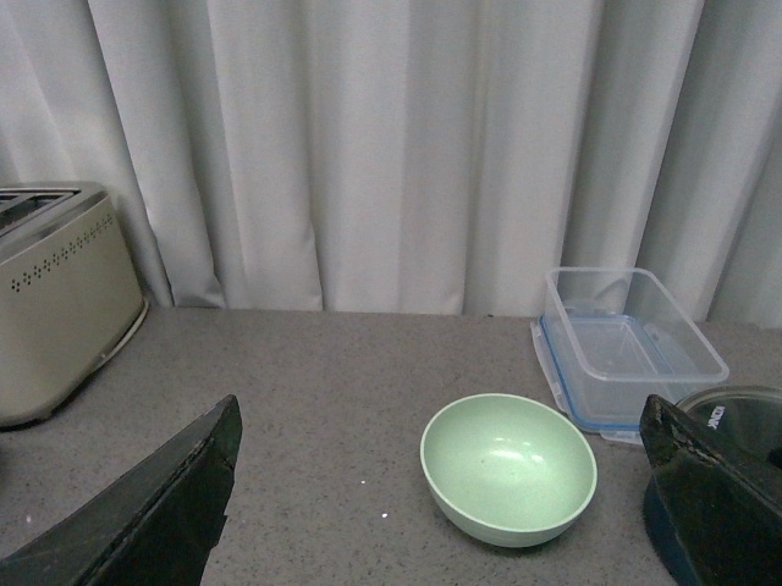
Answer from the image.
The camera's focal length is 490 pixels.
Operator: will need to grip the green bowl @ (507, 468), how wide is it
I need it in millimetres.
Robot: 134
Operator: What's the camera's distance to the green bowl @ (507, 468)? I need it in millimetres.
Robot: 429
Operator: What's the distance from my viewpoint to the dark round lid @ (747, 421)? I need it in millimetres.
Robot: 394
